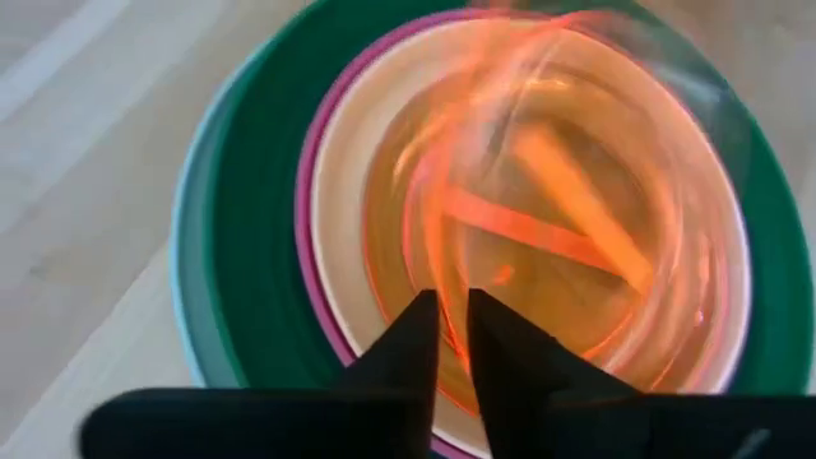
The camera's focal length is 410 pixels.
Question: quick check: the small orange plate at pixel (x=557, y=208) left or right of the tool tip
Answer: Right, that's it.

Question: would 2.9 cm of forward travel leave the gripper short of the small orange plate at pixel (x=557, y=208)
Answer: yes

